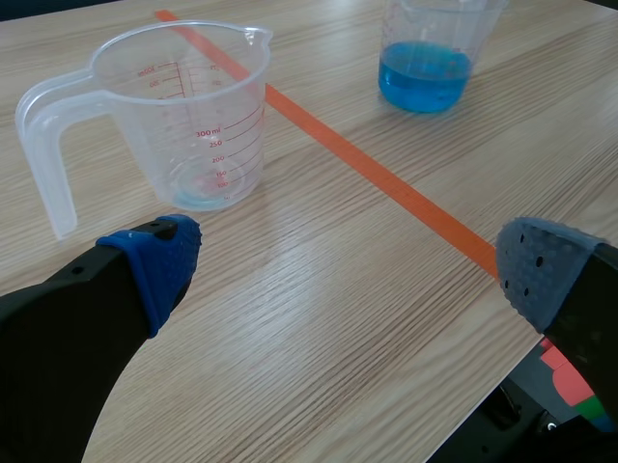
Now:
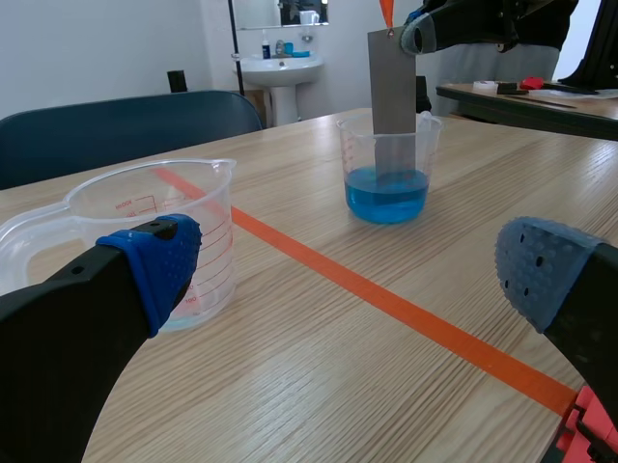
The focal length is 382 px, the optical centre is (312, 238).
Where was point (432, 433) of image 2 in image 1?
[439, 327]
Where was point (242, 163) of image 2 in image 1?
[262, 17]
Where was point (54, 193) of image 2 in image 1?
[52, 35]
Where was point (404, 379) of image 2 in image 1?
[420, 278]
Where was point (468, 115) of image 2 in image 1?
out of view
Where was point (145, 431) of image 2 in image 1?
[186, 303]
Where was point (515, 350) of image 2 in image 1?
hidden
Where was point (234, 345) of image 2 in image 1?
[262, 230]
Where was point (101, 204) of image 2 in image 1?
[124, 70]
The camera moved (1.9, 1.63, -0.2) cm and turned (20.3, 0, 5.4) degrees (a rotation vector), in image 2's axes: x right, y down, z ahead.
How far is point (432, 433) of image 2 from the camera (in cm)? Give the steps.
In image 1: (439, 327)
Lens distortion: small
Corrected for the turn = (439, 327) rotated by (-20.3, 0, -5.4) degrees = (475, 474)
Shift in x = 475 - 432 = 43 px
Pixels from centre = 475 - 312 = 163 px
Depth = (focal length * move right - pixels from centre * move ahead) / shift = (382 * 1.9 - 163 * (-0.2)) / 43 = (725.8 - (-32.6)) / 43 = 758.4 / 43 = 17.6 cm
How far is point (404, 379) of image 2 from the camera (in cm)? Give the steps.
In image 1: (420, 278)
Lens distortion: small
Corrected for the turn = (420, 278) rotated by (-20.3, 0, -5.4) degrees = (442, 414)
Shift in x = 442 - 404 = 38 px
Pixels from centre = 442 - 312 = 130 px
Depth = (focal length * move right - pixels from centre * move ahead) / shift = (382 * 1.9 - 130 * (-0.2)) / 38 = (725.8 - (-26)) / 38 = 751.8 / 38 = 19.8 cm
